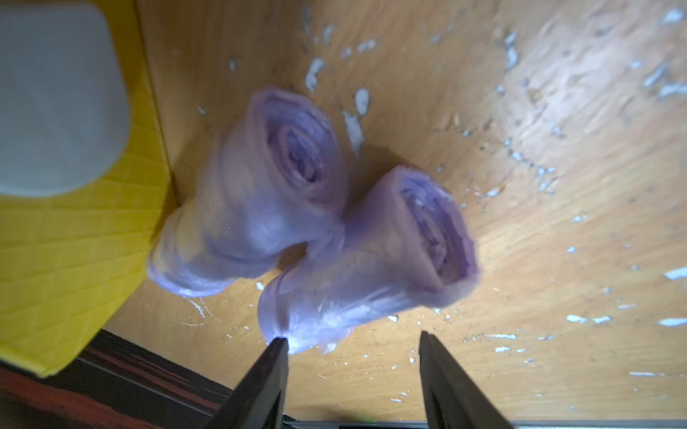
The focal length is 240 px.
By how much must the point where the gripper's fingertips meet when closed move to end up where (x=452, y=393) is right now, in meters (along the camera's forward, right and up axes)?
(-0.028, 0.028, 0.004)

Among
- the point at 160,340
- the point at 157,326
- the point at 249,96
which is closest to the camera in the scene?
the point at 249,96

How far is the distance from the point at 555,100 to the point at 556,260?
0.187 feet

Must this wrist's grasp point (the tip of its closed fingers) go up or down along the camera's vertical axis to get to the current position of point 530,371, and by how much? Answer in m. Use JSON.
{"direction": "down", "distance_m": 0.036}

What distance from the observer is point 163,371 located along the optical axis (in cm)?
45.9

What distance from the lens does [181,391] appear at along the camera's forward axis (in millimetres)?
462

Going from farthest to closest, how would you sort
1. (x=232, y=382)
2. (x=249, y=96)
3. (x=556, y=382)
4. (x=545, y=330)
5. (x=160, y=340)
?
1. (x=232, y=382)
2. (x=160, y=340)
3. (x=556, y=382)
4. (x=545, y=330)
5. (x=249, y=96)

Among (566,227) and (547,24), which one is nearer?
(547,24)

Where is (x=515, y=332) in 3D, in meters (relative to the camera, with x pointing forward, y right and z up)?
(0.120, 0.084, -0.056)

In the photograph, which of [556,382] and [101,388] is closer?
[556,382]

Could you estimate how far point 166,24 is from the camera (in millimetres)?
70

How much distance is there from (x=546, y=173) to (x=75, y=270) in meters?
0.155

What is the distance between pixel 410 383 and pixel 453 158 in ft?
0.631

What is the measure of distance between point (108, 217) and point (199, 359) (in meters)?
0.354

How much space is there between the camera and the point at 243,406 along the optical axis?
6.7 centimetres

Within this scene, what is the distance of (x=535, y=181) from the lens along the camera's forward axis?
0.236 ft

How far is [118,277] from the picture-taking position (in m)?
0.103

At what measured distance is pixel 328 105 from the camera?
0.073 m

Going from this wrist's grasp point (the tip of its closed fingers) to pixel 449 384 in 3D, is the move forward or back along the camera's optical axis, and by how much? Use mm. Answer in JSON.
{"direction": "back", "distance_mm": 26}

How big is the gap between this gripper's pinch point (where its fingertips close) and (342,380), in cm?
17.8

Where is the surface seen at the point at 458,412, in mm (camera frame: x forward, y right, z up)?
(64, 29, -50)

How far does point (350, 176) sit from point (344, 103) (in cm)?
2.4

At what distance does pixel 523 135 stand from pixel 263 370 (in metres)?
0.103

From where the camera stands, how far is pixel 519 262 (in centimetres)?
9.2

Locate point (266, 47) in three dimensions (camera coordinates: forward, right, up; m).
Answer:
(0.068, -0.023, 0.043)

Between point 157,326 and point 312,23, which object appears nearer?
point 312,23

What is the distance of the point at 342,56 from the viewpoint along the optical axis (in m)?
0.064
